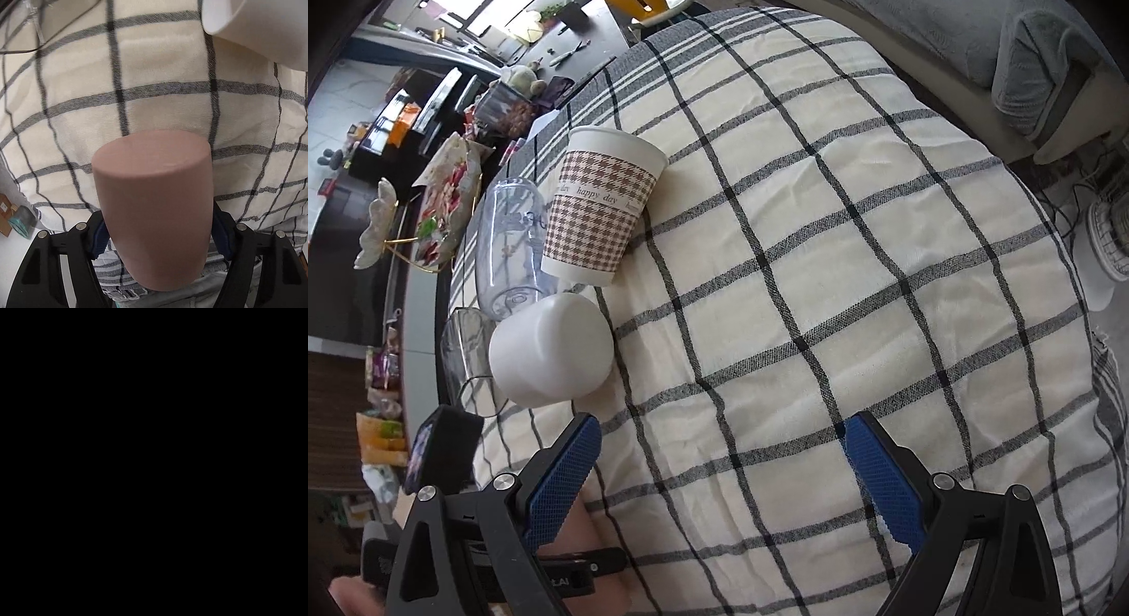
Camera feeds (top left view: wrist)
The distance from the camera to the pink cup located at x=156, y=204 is 2.2 inches.
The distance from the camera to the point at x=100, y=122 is 3.5 inches.
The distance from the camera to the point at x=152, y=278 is 2.8 inches.
